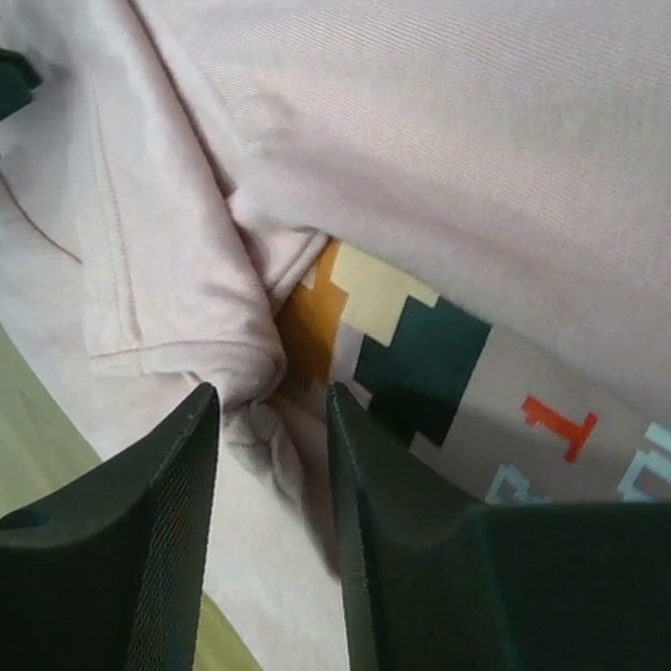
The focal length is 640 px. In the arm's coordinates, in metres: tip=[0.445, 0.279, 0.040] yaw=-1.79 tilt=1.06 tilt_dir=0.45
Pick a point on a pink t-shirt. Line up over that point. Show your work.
Pink t-shirt: at (502, 83)
Spot straight below the gripper: (321, 384)
Offset right in the image ~ 0.049 m
Offset up in the image ~ 0.064 m
Image right, in the arm's axes = (cos(yaw), sin(yaw)) = (cos(-1.79), sin(-1.79)) = (-0.217, -0.976)
Image up, in the arm's axes = (-sin(yaw), cos(yaw)) = (0.976, -0.217)
Move = offset right * image right + offset up * image up = 0.049 * (-0.217, -0.976) + 0.064 * (0.976, -0.217) = (0.052, -0.062) m
Target = tip + move = (0.445, 0.279) + (0.052, -0.062) = (0.497, 0.217) m
Length of the move = sqrt(0.052**2 + (-0.062)**2) = 0.081 m
Lined up already (within 0.02 m)? 0.081 >= 0.02, so no
